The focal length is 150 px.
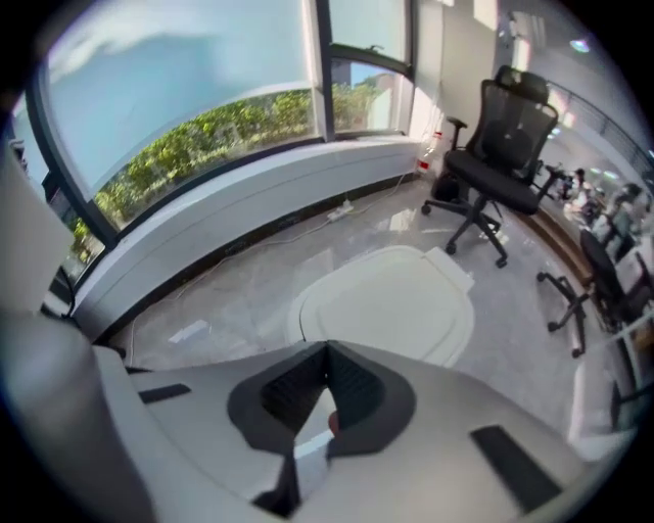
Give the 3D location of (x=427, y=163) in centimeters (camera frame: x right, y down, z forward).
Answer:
(79.5, -80.3, 99.3)

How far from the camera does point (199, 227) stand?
2.070ft

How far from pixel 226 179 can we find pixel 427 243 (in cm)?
115.1

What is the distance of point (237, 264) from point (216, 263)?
162 millimetres

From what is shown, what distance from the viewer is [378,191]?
1148mm

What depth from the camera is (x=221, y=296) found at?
674 mm

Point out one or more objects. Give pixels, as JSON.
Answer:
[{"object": "black office chair", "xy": [500, 153]}]

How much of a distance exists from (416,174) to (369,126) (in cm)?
61.9

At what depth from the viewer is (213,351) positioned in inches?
20.00

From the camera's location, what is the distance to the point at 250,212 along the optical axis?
2.466 ft

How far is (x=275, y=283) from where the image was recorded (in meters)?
0.71

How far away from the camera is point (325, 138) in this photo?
88.6cm

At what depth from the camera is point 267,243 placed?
0.87 meters

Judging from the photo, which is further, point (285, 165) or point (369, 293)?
point (285, 165)

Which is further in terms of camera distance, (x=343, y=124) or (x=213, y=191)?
(x=343, y=124)

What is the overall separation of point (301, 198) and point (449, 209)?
0.94 metres

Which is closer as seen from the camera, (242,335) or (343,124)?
(242,335)

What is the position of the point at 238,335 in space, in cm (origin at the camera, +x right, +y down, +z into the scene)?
(-38.6, 30.9, 56.0)
